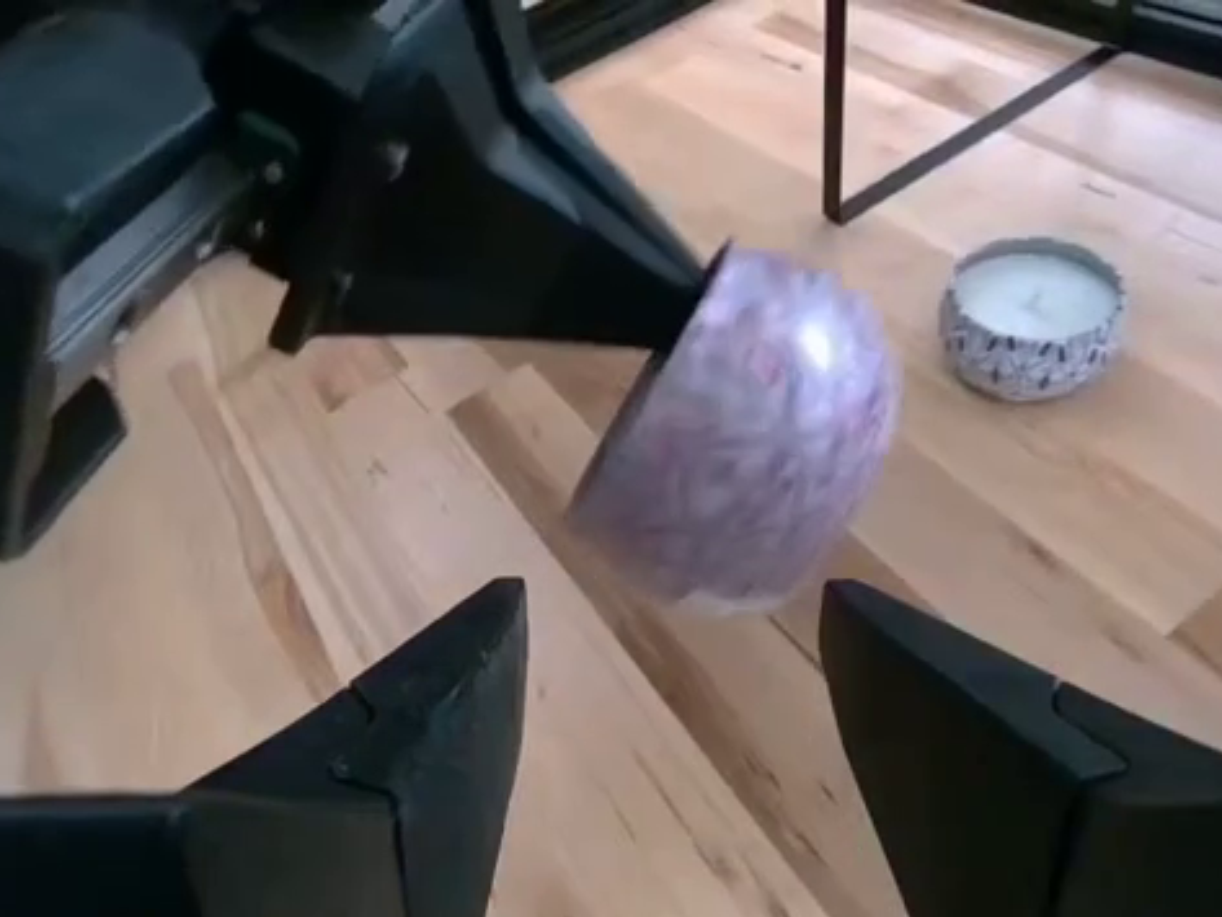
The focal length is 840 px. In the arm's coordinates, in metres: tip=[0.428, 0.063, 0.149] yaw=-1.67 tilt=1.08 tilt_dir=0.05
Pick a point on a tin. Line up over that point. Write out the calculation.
Tin: at (737, 427)
Going straight down, the gripper lands at: (806, 904)
Offset right in the image: about 0.010 m, after correcting for the viewing angle (in raw pixels, the point is left of the landing spot)
Offset up in the image: about 0.023 m
Image right, in the arm's axes = (cos(yaw), sin(yaw)) = (cos(-1.67), sin(-1.67)) = (-0.099, -0.995)
Image up, in the arm's axes = (-sin(yaw), cos(yaw)) = (0.995, -0.099)
Move = offset right * image right + offset up * image up = 0.010 * (-0.099, -0.995) + 0.023 * (0.995, -0.099) = (0.022, -0.012) m
Target = tip + move = (0.428, 0.063) + (0.022, -0.012) = (0.450, 0.051) m
Distance to move = sqrt(0.022^2 + (-0.012)^2) = 0.025 m
Lined up before moving (within 0.02 m)? 0.025 >= 0.02, so no
